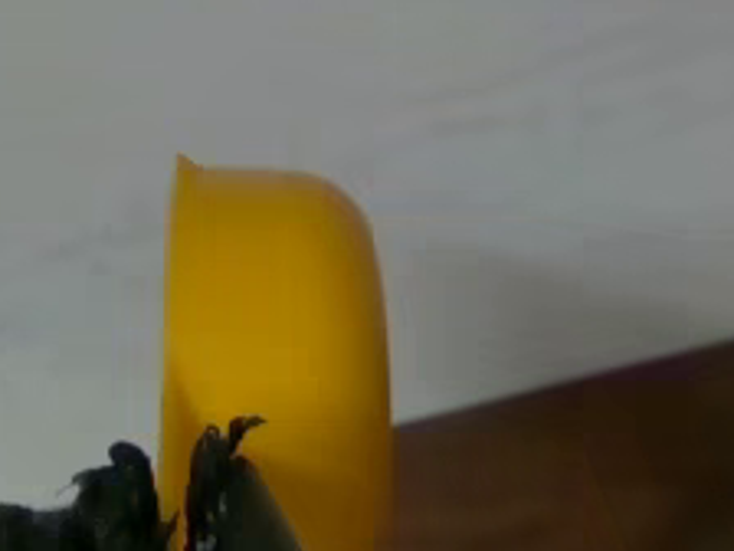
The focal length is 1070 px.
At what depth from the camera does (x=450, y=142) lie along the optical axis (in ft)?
1.348

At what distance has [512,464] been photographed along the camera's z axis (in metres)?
0.468

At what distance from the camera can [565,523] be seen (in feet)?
1.444

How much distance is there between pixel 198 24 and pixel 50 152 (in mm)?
79

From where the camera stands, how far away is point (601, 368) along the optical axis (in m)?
0.489

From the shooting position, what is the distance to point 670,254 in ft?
1.488

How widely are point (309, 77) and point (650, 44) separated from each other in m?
0.120

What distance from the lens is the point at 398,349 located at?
473 millimetres

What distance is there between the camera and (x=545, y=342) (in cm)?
47.7

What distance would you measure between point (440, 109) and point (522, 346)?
0.404 feet

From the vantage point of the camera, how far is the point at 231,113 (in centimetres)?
39.3

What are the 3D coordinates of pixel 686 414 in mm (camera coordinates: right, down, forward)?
(123, 54, 462)

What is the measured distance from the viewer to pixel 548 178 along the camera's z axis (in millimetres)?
426

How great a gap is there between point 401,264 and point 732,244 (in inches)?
5.04

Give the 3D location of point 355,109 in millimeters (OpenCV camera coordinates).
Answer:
(-5, -62, 398)

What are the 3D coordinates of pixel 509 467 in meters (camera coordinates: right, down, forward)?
(0.055, 0.078, 0.467)
